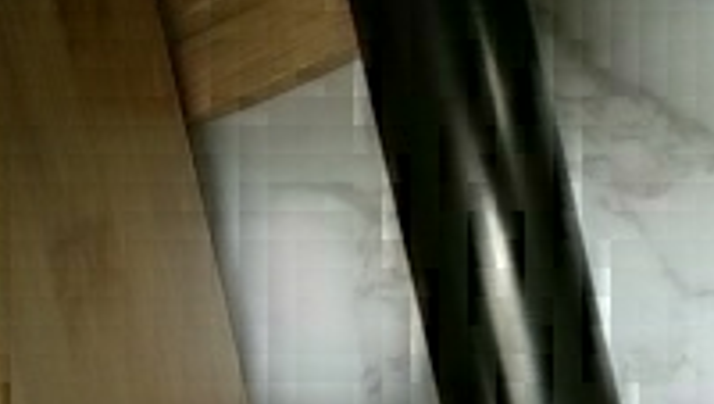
**Question:** I want to know how far the spot at pixel <576, 44> is from the camera. (in millimeters) Format: JSON
**Answer:** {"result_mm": 214}

**Question:** So how far away from us is the spot at pixel <651, 51> in this picture, in millimeters? Format: JSON
**Answer:** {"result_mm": 213}

**Question:** Given 410 mm, is the spot at pixel <626, 373> nearer the camera than that? Format: JSON
**Answer:** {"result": true}

**Question:** What is the distance between the camera and the spot at pixel <319, 5>, in millimeters? Format: JSON
**Answer:** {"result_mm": 206}

